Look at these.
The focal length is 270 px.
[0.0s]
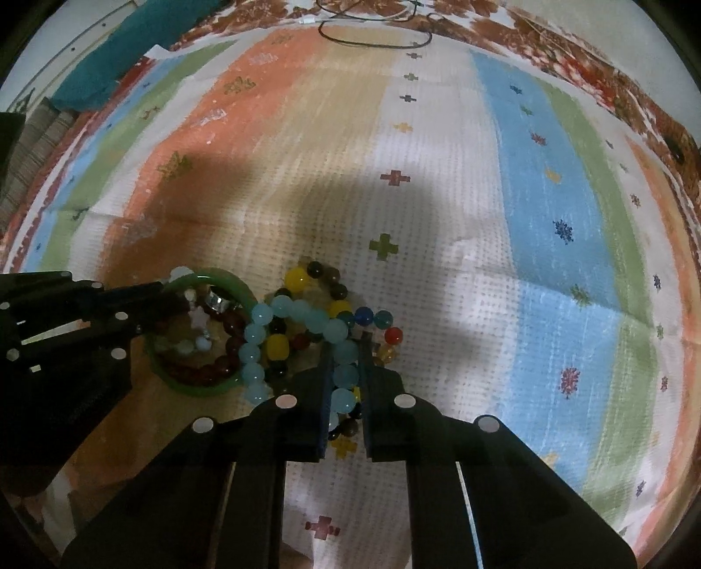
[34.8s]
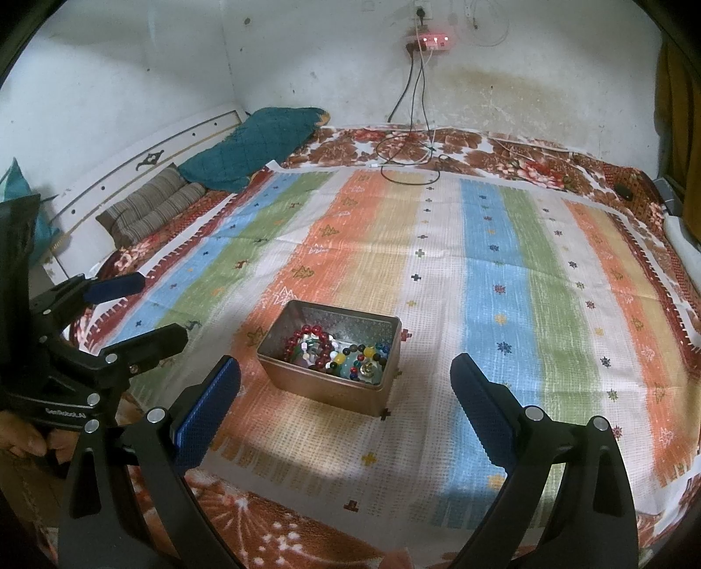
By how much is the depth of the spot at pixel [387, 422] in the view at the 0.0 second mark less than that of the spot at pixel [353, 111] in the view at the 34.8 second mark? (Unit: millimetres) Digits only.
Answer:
927
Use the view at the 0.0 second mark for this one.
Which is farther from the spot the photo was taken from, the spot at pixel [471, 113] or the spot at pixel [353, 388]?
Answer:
spot at pixel [471, 113]
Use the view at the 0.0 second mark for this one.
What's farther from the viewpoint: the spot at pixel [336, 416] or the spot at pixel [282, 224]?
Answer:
spot at pixel [282, 224]
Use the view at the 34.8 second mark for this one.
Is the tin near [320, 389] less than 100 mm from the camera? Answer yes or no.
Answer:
No
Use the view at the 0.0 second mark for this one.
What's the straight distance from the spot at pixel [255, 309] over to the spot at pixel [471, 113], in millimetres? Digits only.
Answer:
254
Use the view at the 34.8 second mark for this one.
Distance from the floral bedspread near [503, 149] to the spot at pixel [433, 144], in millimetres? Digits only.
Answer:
270
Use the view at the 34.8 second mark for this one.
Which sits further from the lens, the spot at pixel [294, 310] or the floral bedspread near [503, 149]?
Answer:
floral bedspread near [503, 149]
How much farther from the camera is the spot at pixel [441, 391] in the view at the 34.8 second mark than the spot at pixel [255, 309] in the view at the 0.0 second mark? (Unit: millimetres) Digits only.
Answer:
143
